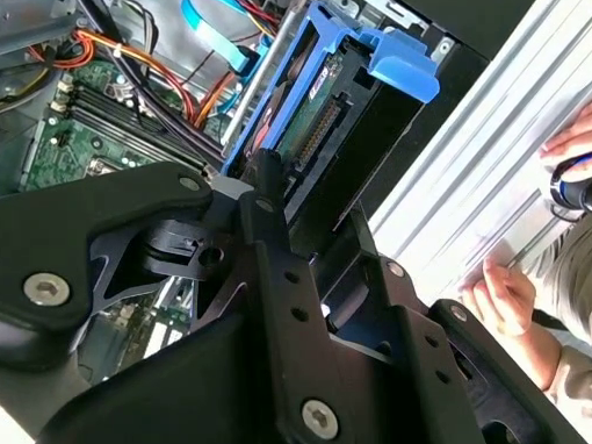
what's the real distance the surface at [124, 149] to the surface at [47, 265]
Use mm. approximately 388 mm
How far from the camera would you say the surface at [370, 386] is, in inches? approximately 3.3 in
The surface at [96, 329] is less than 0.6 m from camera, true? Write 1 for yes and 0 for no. 1
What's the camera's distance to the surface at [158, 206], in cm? approximately 9.6 cm
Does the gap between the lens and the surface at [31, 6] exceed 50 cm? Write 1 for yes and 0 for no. 0
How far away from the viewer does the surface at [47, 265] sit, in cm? approximately 6.9 cm
